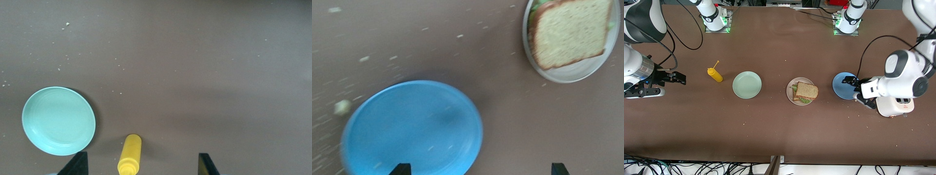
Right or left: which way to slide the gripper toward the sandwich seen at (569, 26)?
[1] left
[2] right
2
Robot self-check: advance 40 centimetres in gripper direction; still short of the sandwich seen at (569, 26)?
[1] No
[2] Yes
1
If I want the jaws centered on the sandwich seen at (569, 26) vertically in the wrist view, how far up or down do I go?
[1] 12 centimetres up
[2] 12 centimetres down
1
